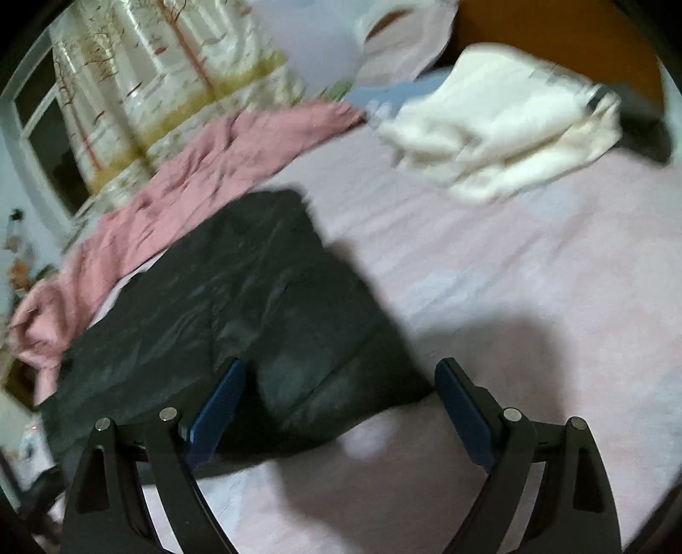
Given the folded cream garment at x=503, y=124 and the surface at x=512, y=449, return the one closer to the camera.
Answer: the surface at x=512, y=449
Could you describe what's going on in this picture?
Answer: A gripper with two dark, blue-padded fingers is held over a bed with a pale, patterned sheet. A dark piece of fabric is spread out in front of it, with a pink cloth and a bundled cream cloth farther back. A patterned curtain hangs by a window in the background.
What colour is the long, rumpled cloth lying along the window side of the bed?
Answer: Pink
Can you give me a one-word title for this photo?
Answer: Laundry
